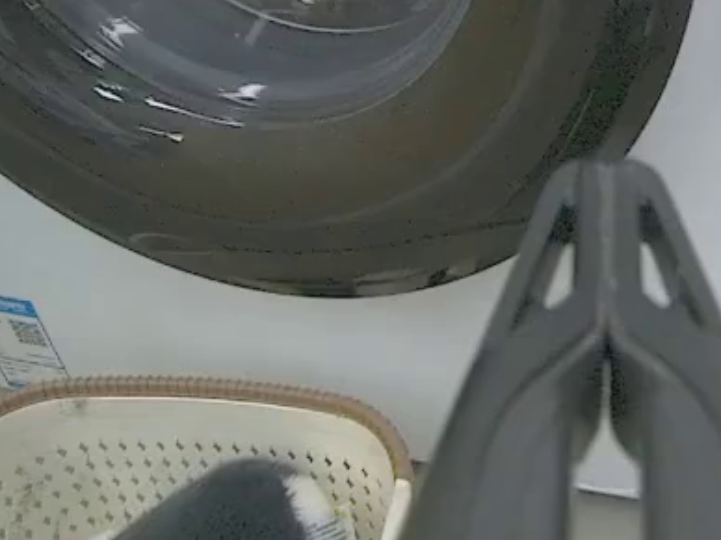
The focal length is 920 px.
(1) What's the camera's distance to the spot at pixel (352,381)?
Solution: 675 millimetres
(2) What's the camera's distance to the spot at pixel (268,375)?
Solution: 708 millimetres
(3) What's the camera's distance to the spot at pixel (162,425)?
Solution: 664 millimetres
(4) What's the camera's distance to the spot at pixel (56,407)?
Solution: 668 millimetres
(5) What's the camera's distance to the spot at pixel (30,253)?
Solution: 712 millimetres
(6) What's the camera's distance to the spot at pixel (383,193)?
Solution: 498 millimetres
